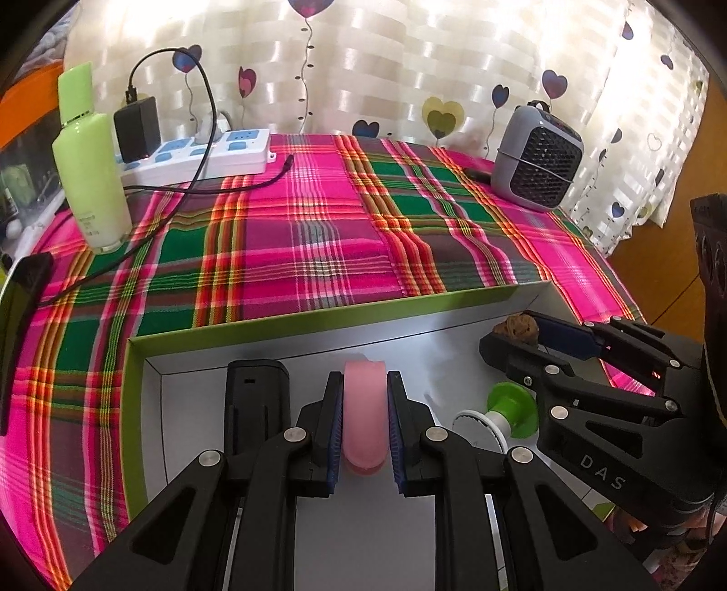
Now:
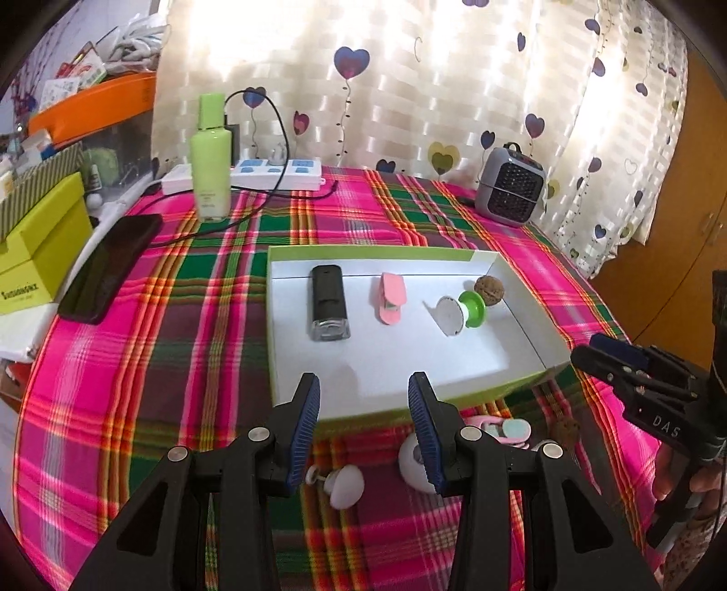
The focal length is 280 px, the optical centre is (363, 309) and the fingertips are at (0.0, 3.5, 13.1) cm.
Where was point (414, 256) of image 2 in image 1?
[405, 311]
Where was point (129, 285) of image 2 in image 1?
[19, 377]
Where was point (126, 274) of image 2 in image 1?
[16, 356]
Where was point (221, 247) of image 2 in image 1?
[107, 302]
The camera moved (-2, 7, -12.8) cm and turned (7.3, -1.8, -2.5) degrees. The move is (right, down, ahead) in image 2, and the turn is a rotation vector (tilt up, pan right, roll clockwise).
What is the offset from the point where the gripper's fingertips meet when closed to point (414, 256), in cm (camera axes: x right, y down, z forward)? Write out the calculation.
In image 1: (405, 311)
Lens distortion: small
With the camera's turn undone = (405, 311) rotated by (-7.3, 1.8, 2.5) degrees = (414, 349)
Parallax in y = 349 - 256 = 93 px
Pixels from centre = 349 - 309 = 40 px
Depth = (focal length * move down - pixels from centre * move ahead) / parallax = (280 * 7 - 40 * (-12.8)) / 93 = (1960 - (-512)) / 93 = 2472 / 93 = 26.6 cm
Right of the camera ≈ 5.0 cm
Down from the camera ≈ -5.1 cm
From the fingertips = (right, down, depth) - fingertips = (5.0, -5.1, 26.6) - (0.0, 3.5, 13.1) = (5.0, -8.6, 13.5) cm
Would closing now pinch that exact spot? no
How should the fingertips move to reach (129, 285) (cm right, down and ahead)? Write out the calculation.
In image 1: (19, 377)
Lens distortion: too large to triangulate
Depth by eye ≈ 20.0 cm
Right of the camera ≈ -22.6 cm
Down from the camera ≈ -2.3 cm
From the fingertips = (right, down, depth) - fingertips = (-22.6, -2.3, 20.0) - (0.0, 3.5, 13.1) = (-22.6, -5.8, 6.9) cm
Would closing now pinch that exact spot? no
